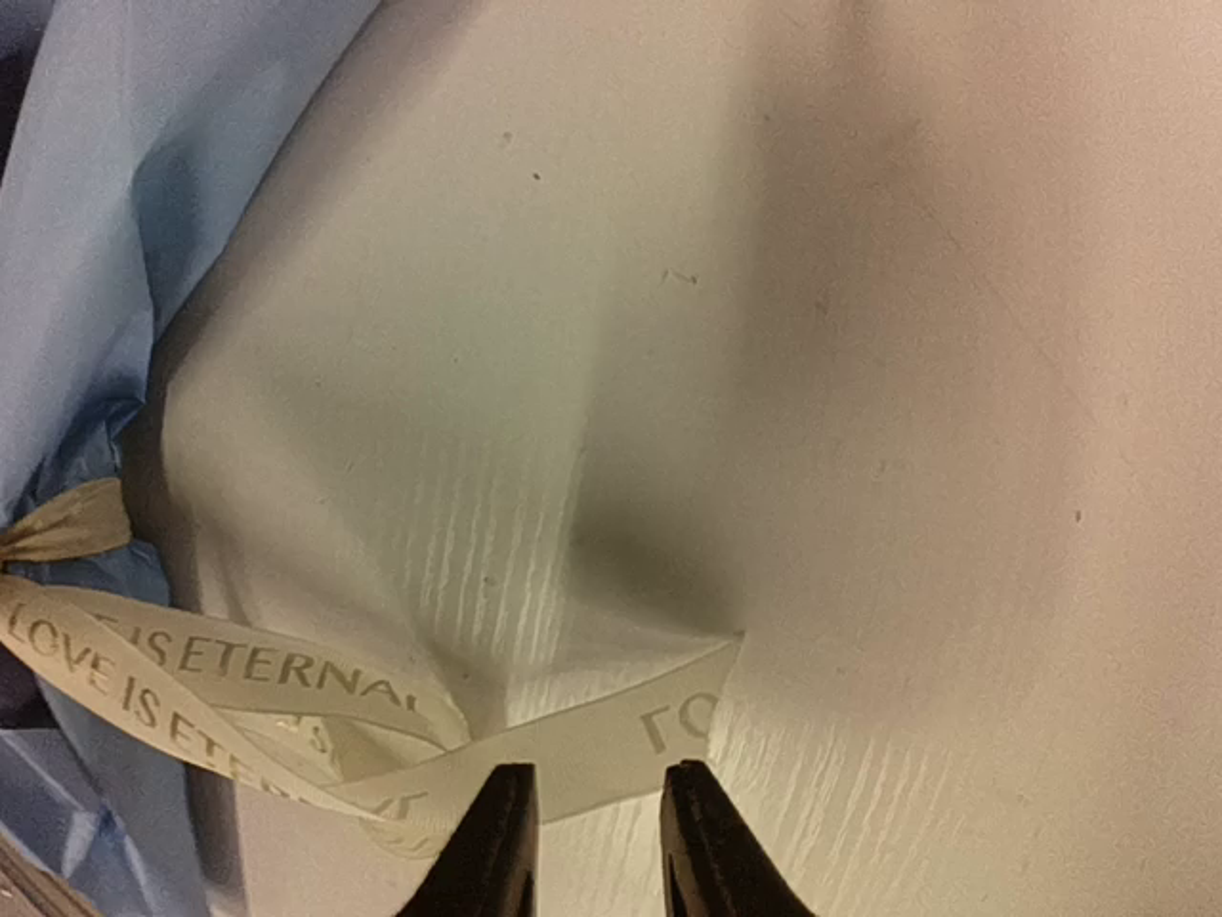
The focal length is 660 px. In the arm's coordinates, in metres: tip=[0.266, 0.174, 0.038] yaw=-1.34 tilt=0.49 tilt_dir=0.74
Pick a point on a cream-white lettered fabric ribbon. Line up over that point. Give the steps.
Cream-white lettered fabric ribbon: at (298, 721)
Spot straight below the gripper: (658, 687)
Offset right in the image ≈ -0.069 m
Offset up in the image ≈ -0.003 m
Image right, in the arm's axes = (cos(yaw), sin(yaw)) = (cos(-1.34), sin(-1.34)) = (0.229, -0.973)
Image up, in the arm's axes = (-sin(yaw), cos(yaw)) = (0.973, 0.229)
Move = offset right × image right + offset up × image up = -0.069 × (0.229, -0.973) + (-0.003) × (0.973, 0.229) = (-0.019, 0.066) m
New position = tip + move = (0.266, 0.174) + (-0.019, 0.066) = (0.247, 0.240) m
Length of the move = √((-0.019)² + 0.066²) = 0.069 m
Lined up already (within 0.02 m)? 0.069 ≥ 0.02, so no
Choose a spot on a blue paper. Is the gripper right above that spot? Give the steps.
Blue paper: at (163, 104)
Spot straight below the gripper: (658, 687)
Offset right in the image ≈ -0.080 m
Offset up in the image ≈ 0.117 m
Image right, in the arm's axes = (cos(yaw), sin(yaw)) = (cos(-1.34), sin(-1.34)) = (0.229, -0.973)
Image up, in the arm's axes = (-sin(yaw), cos(yaw)) = (0.973, 0.229)
Move = offset right × image right + offset up × image up = -0.080 × (0.229, -0.973) + 0.117 × (0.973, 0.229) = (0.096, 0.105) m
New position = tip + move = (0.266, 0.174) + (0.096, 0.105) = (0.362, 0.279) m
Length of the move = √(0.096² + 0.105²) = 0.142 m
Lined up (within 0.02 m)? 0.142 ≥ 0.02, so no
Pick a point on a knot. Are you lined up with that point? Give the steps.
Knot: at (83, 524)
Spot straight below the gripper: (658, 687)
Offset right in the image ≈ -0.146 m
Offset up in the image ≈ 0.032 m
Image right, in the arm's axes = (cos(yaw), sin(yaw)) = (cos(-1.34), sin(-1.34)) = (0.229, -0.973)
Image up, in the arm's axes = (-sin(yaw), cos(yaw)) = (0.973, 0.229)
Move = offset right × image right + offset up × image up = -0.146 × (0.229, -0.973) + 0.032 × (0.973, 0.229) = (-0.002, 0.149) m
New position = tip + move = (0.266, 0.174) + (-0.002, 0.149) = (0.264, 0.323) m
Length of the move = √((-0.002)² + 0.149²) = 0.149 m
Lined up (within 0.02 m)? 0.149 ≥ 0.02, so no
